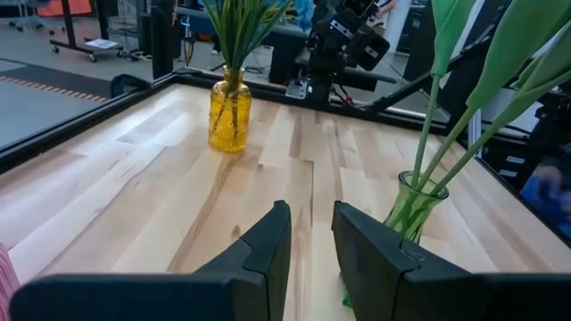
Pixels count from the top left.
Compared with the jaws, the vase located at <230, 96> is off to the left.
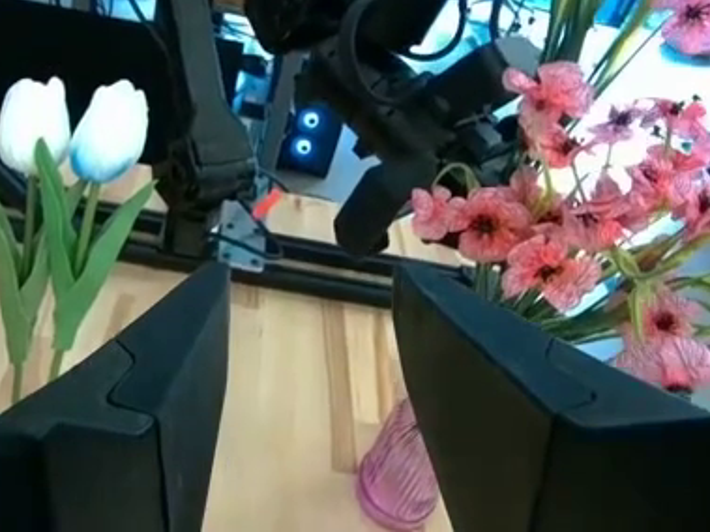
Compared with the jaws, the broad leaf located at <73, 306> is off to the left.
